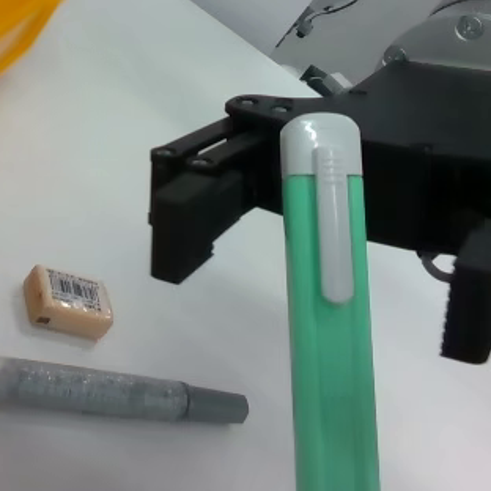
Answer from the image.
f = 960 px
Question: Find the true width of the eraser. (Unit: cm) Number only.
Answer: 2.3

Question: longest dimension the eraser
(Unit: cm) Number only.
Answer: 3.6

